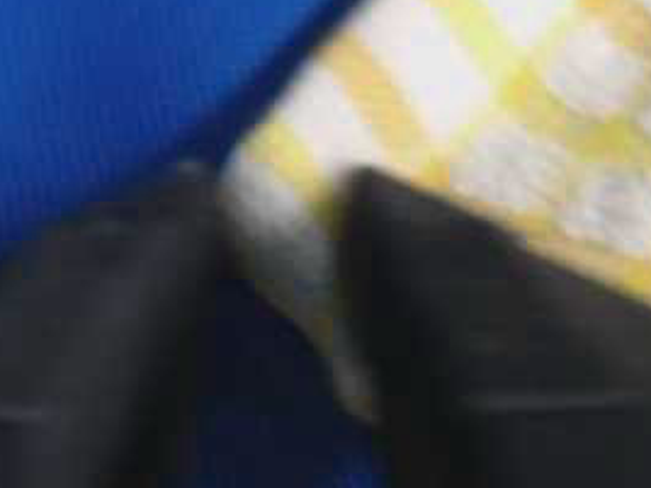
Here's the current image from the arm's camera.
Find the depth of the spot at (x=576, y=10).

17.7 centimetres.

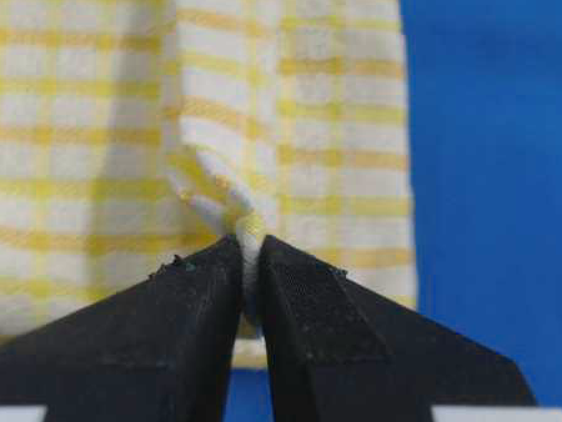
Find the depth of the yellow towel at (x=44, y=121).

19.7 centimetres.

